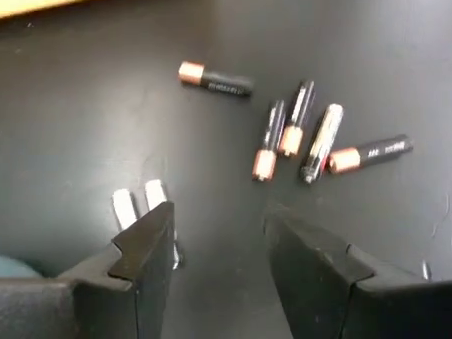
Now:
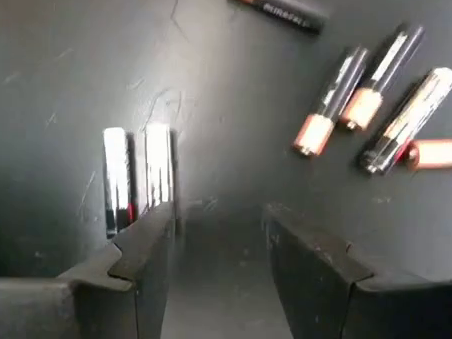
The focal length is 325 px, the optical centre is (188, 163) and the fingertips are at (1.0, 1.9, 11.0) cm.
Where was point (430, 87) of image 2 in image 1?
[329, 118]
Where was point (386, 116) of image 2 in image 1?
[308, 142]
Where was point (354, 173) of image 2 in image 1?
[299, 185]
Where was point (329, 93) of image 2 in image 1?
[267, 134]
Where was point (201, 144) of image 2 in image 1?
[185, 189]
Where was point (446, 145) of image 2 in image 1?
[350, 152]
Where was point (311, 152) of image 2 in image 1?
[265, 177]
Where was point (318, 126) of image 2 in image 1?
[265, 158]
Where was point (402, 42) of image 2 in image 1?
[304, 93]
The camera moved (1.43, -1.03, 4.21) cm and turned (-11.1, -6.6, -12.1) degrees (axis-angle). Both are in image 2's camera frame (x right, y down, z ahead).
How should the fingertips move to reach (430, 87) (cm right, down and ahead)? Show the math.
In image 1: (329, 118)
Lens distortion: small, but the point shifts too little to triangulate reliably
Estimated depth ≈ 11.6 cm
Right of the camera = (x − centre x) × depth ÷ focal length = (430 − 188) × 11.6 ÷ 325 = 8.6 cm
Down from the camera = (y − centre y) × depth ÷ focal length = (87 − 163) × 11.6 ÷ 325 = -2.7 cm
From the fingertips = (right, down, depth) − fingertips = (8.6, -2.7, 11.6) − (1.0, 1.9, 11.0) = (7.6, -4.6, 0.6) cm
Between the fingers? no
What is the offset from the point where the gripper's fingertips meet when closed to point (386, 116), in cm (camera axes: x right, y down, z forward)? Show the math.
In image 1: (308, 142)
Lens distortion: small
With the camera's turn undone = (308, 142) rotated by (11.1, 6.6, 12.1) degrees = (365, 107)
Shift in x = 365 − 386 = -21 px
Pixels from centre = 365 − 188 = 177 px
Depth = (focal length × move right − pixels from centre × move ahead) ÷ shift = (325 × 1.43 − 177 × 4.21) ÷ (-21) = (464.75 − 745.17) ÷ (-21) = -280.42 ÷ (-21) = 13.4 cm
Right of the camera = (x − centre x) × depth ÷ focal length = (386 − 188) × 13.4 ÷ 325 = 8.2 cm
Down from the camera = (y − centre y) × depth ÷ focal length = (116 − 163) × 13.4 ÷ 325 = -1.9 cm
From the fingertips = (right, down, depth) − fingertips = (8.2, -1.9, 13.4) − (1.0, 1.9, 11.0) = (7.2, -3.8, 2.4) cm
Between the fingers? no
